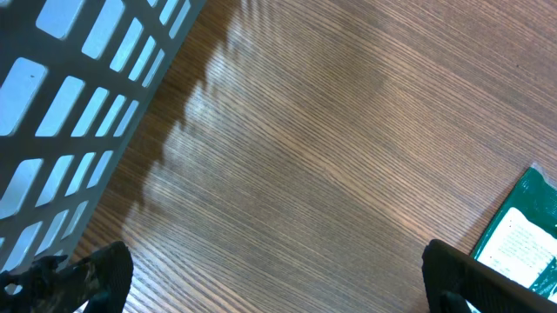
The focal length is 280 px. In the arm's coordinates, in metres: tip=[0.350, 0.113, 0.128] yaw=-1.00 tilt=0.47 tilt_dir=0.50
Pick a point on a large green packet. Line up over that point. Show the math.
Large green packet: pixel (515, 248)
Going straight down, the gripper lands at: (272, 200)
Error right in the image ≈ 0.213 m
Error up in the image ≈ -0.043 m
Image right, in the arm's axes = (cos(yaw), sin(yaw)) = (cos(-1.00), sin(-1.00)) = (0.540, -0.841)
Image up, in the arm's axes = (-sin(yaw), cos(yaw)) = (0.841, 0.540)
Move = error right × image right + error up × image up = 0.213 × (0.540, -0.841) + (-0.043) × (0.841, 0.540) = (0.079, -0.202) m
Target = tip + move = (0.350, 0.113) + (0.079, -0.202) = (0.429, -0.089) m
Length of the move = √(0.079² + (-0.202)²) = 0.217 m
Lined up before moving (within 0.02 m)? 0.217 ≥ 0.02, so no
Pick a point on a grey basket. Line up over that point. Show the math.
Grey basket: pixel (90, 49)
Going straight down, the gripper lands at: (272, 200)
Error right in the image ≈ -0.086 m
Error up in the image ≈ 0.084 m
Image right, in the arm's axes = (cos(yaw), sin(yaw)) = (cos(-1.00), sin(-1.00)) = (0.540, -0.841)
Image up, in the arm's axes = (-sin(yaw), cos(yaw)) = (0.841, 0.540)
Move = error right × image right + error up × image up = -0.086 × (0.540, -0.841) + 0.084 × (0.841, 0.540) = (0.024, 0.118) m
Target = tip + move = (0.350, 0.113) + (0.024, 0.118) = (0.374, 0.231) m
Length of the move = √(0.024² + 0.118²) = 0.120 m
Lined up before moving (within 0.02 m)? 0.120 ≥ 0.02, so no
